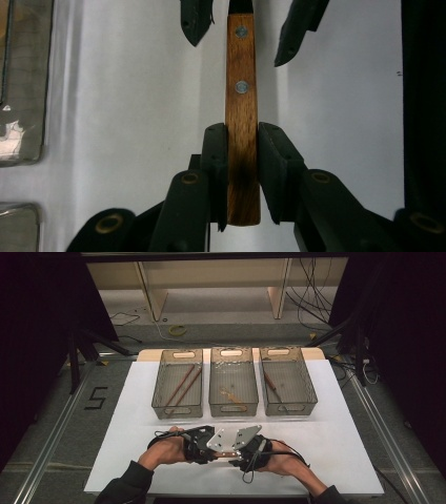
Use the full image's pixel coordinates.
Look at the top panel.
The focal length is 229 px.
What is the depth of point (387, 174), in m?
0.132
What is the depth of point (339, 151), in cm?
13.7
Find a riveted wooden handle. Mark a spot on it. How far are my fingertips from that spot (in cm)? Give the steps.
Where the fingertips would meet: pixel (242, 141), depth ≈ 11.4 cm
Riveted wooden handle: pixel (242, 100), depth ≈ 8.7 cm
Ahead = object depth - fingertip depth = 8.7 - 11.4 = -2.7 cm
Right of the fingertips ≈ -0.2 cm
Down from the fingertips ≈ -1.7 cm
Straight-line distance = √(ahead² + right² + down²) = √((-2.7)² + (-0.2)² + (-1.7)²) = 3.2 cm
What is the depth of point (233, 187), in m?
0.084
